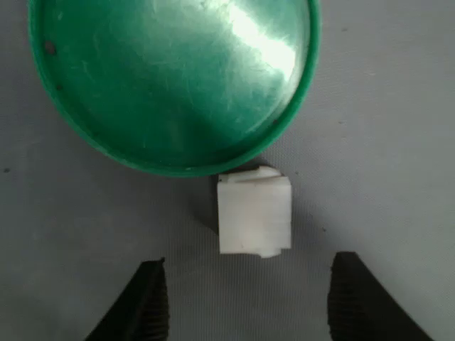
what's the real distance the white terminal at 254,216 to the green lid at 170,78 approx. 5.3 centimeters
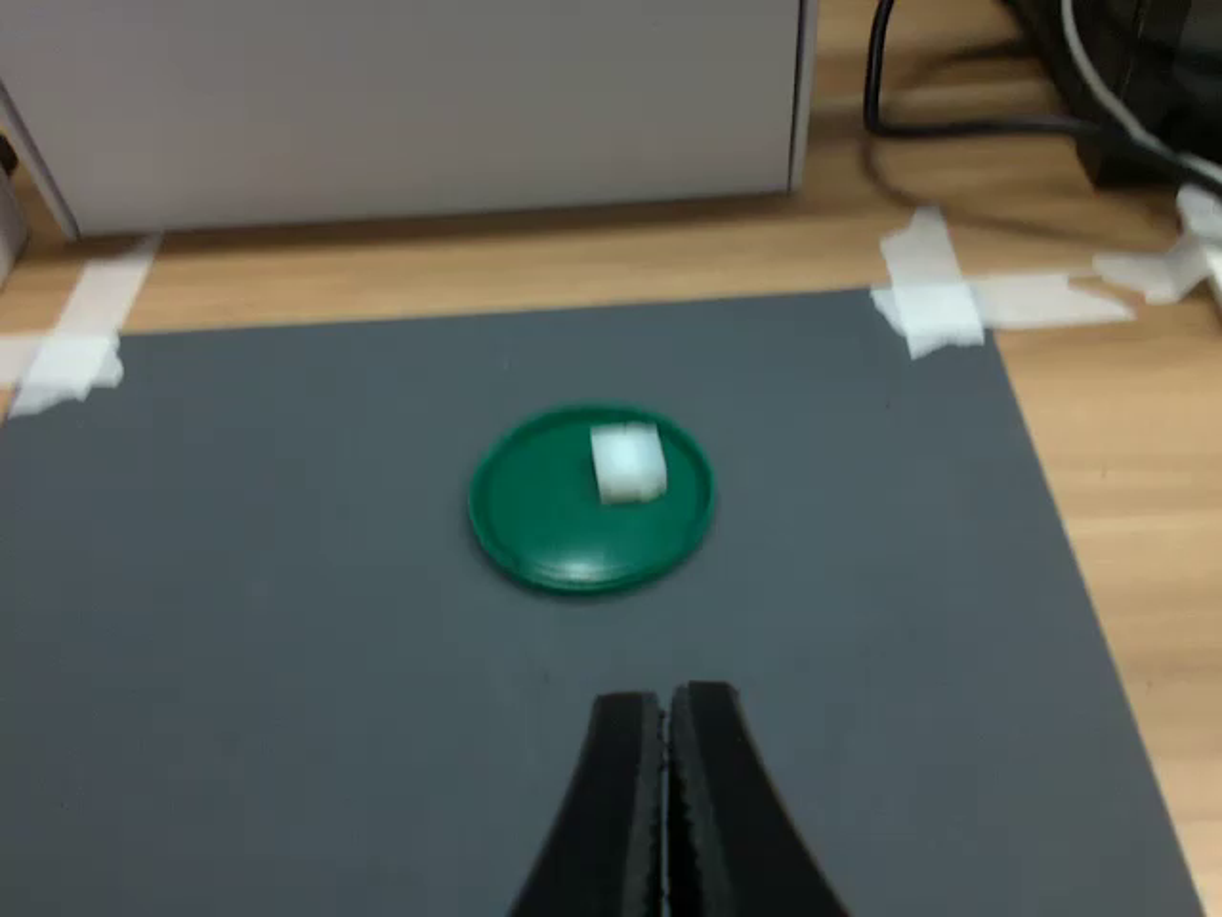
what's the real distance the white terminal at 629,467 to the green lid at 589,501 approx. 2.0 centimeters
